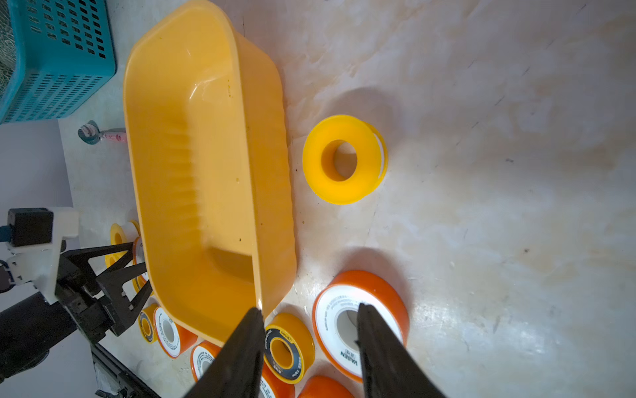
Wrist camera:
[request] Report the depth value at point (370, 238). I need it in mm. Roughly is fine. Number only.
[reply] 178
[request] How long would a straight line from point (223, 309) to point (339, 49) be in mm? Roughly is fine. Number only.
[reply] 247
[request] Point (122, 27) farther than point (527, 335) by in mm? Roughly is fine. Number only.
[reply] 197
